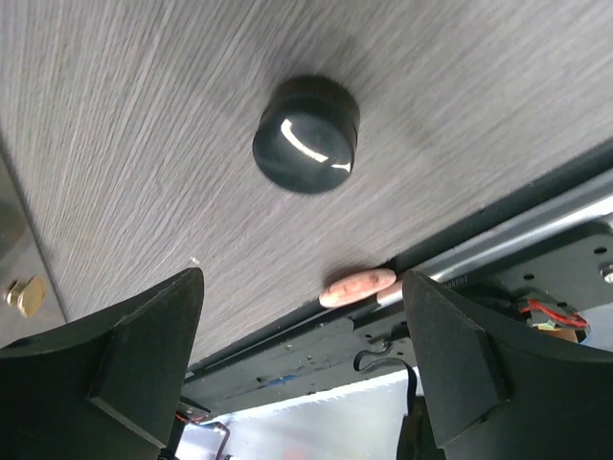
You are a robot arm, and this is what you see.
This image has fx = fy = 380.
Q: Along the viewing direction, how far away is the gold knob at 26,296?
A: 29.4 cm
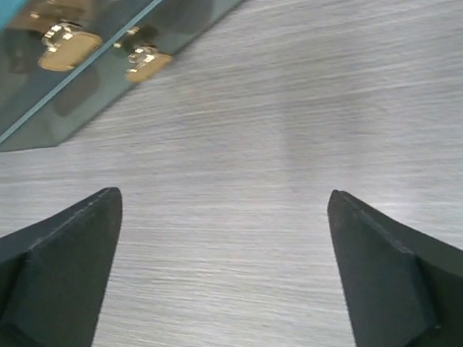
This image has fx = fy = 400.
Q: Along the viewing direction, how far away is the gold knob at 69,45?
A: 24.0 cm
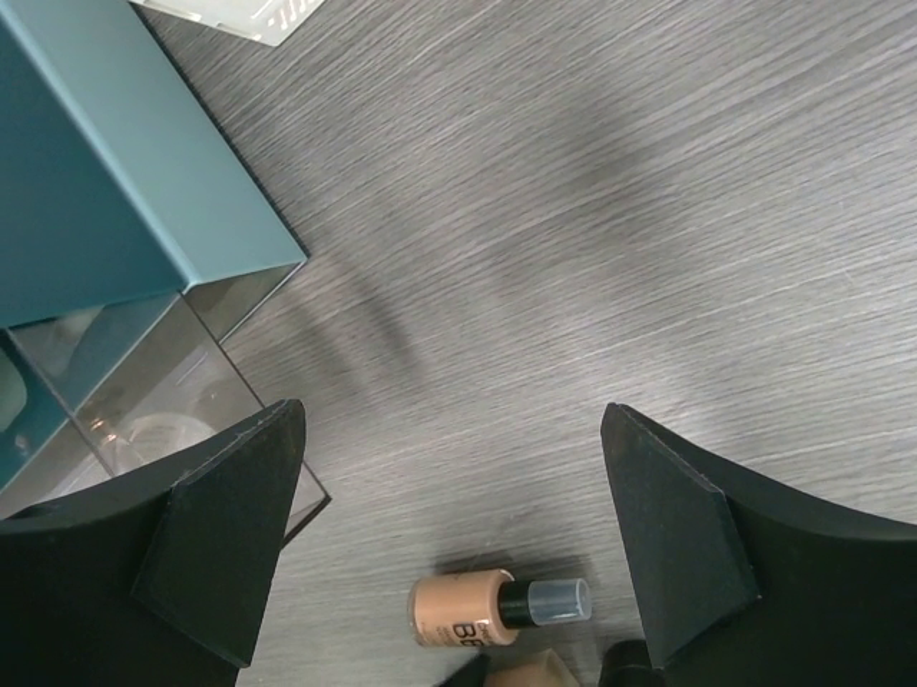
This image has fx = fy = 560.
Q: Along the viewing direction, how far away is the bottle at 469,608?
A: 28.3 cm
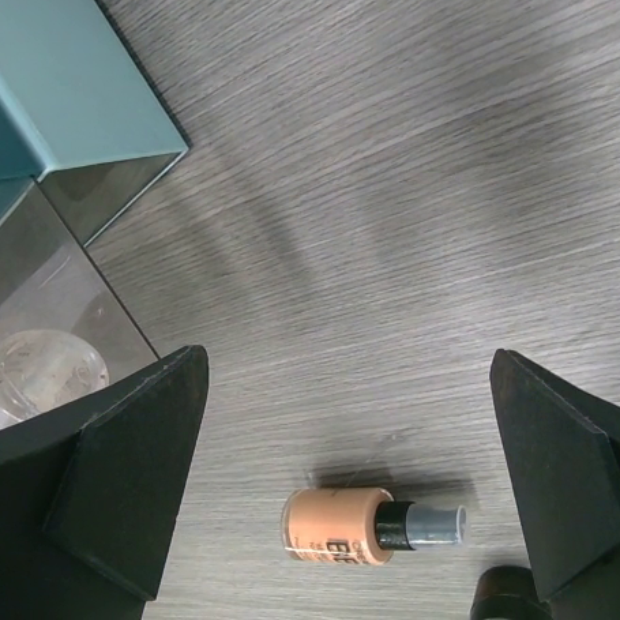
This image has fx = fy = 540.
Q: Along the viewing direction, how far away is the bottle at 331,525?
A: 26.4 cm
